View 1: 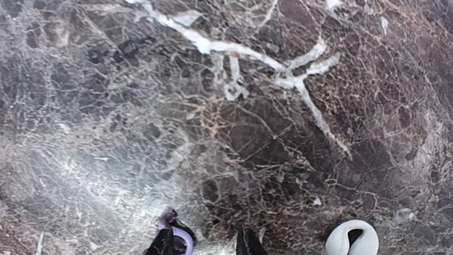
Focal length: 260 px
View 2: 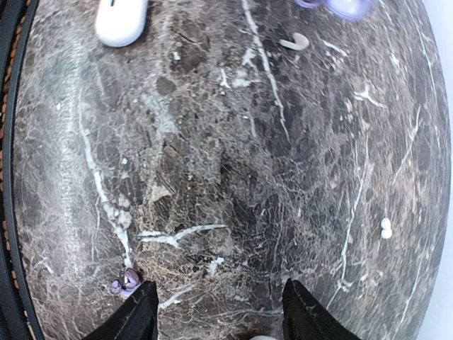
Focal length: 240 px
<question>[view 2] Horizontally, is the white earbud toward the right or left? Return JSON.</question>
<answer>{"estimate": "right"}</answer>
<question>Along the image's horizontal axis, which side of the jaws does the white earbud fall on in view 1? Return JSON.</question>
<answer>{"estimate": "right"}</answer>
